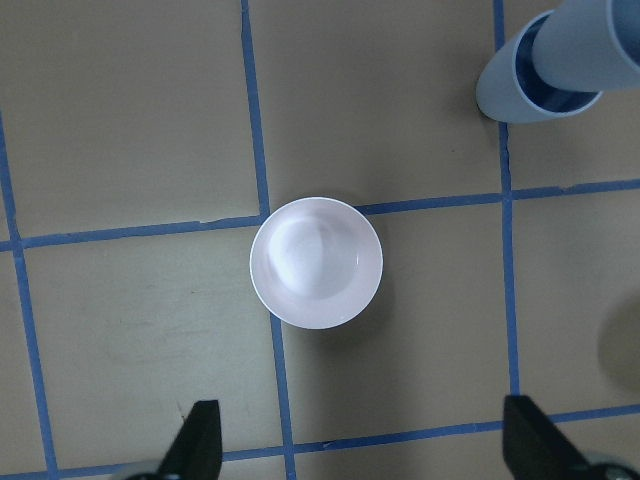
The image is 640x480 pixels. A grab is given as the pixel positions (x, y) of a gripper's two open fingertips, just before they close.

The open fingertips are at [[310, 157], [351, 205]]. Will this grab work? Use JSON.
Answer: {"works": false, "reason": "finger_hits_object"}

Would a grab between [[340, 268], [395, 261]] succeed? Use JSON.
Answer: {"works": true}

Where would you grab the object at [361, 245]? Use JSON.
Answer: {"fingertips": [[344, 261], [383, 288]]}

